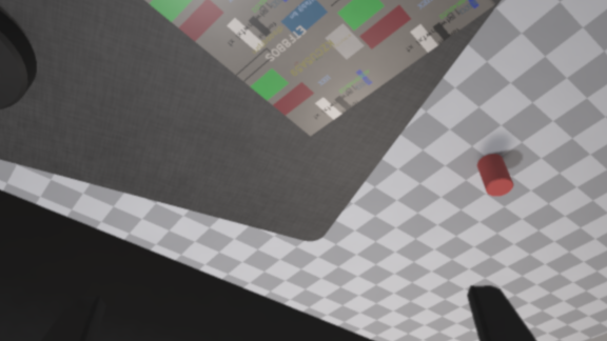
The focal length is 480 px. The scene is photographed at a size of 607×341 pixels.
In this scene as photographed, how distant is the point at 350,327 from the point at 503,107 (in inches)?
15.27

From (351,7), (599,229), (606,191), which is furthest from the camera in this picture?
(599,229)

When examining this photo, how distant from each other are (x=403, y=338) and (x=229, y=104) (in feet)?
1.491

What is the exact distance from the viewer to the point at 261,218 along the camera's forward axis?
493mm

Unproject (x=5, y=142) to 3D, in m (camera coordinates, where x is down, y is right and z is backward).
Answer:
(-0.024, -0.259, -0.423)

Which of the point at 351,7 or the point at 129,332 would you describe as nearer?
the point at 351,7

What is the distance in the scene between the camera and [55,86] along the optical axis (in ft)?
1.251

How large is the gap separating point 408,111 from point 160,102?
20.3 centimetres

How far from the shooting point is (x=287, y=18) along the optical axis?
1.023 feet

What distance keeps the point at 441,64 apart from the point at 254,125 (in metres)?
0.159

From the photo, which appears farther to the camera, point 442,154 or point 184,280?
point 184,280

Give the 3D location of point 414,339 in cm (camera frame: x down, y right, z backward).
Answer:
(24.0, 15.8, -67.9)

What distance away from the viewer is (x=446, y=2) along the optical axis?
0.995 ft

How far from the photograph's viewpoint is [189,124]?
0.407 m

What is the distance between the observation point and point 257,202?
1.561 ft

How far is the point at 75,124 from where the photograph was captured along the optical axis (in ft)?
1.339

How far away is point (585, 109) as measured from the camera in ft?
1.292
